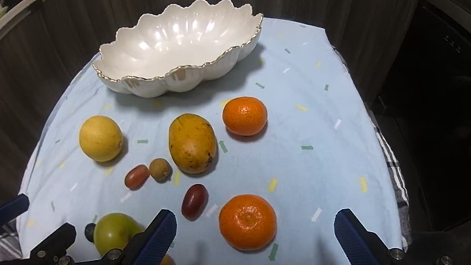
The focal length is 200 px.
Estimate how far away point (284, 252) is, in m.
0.157
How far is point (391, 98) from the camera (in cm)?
63.0
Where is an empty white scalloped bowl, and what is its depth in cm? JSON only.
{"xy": [183, 51], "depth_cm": 32.4}
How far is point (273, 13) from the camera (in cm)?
51.4
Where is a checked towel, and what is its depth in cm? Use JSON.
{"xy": [394, 176], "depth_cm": 20.1}
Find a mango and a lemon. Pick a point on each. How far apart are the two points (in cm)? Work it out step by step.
Mango: pixel (192, 143), depth ≈ 18.2 cm
Lemon: pixel (101, 138), depth ≈ 17.6 cm
Gap across the image ≈ 11.1 cm
Depth gap = 18.2 − 17.6 = 0.6 cm
Total distance = √(gap across the image² + depth gap²) = √(11.1² + 0.6²) = 11.1 cm
